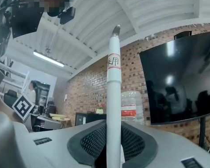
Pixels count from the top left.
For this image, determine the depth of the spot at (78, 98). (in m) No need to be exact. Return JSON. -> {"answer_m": 2.13}
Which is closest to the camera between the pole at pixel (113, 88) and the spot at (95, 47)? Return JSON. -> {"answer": "pole at pixel (113, 88)"}
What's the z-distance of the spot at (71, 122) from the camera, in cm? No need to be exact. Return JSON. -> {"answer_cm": 206}
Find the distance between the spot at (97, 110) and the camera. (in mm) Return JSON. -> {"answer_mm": 1236}
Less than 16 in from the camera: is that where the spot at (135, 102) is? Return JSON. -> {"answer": false}
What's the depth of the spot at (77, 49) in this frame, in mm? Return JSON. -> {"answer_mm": 2265}
